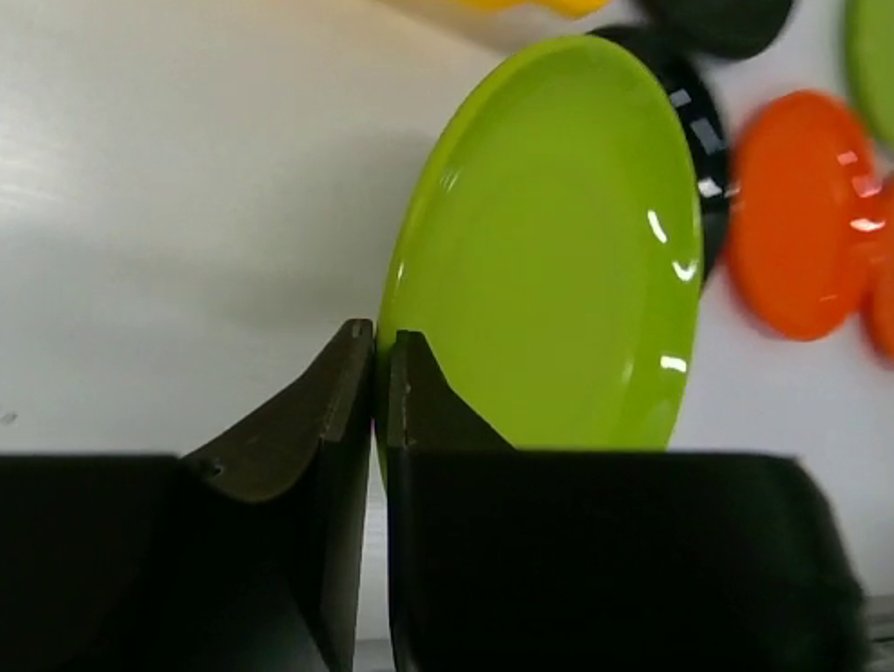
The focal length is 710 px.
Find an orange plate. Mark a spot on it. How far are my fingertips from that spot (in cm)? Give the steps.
Where the fingertips would meet: pixel (381, 341), depth ≈ 14.9 cm
Orange plate: pixel (806, 209), depth ≈ 44.3 cm
Ahead = object depth − fingertip depth = 44.3 − 14.9 = 29.4 cm
Right of the fingertips ≈ 25.4 cm
Down from the fingertips ≈ -5.0 cm
Total distance = √(ahead² + right² + down²) = √(29.4² + 25.4² + (-5.0)²) = 39.2 cm
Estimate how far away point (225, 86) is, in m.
0.261
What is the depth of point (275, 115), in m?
0.271
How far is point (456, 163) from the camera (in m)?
0.168
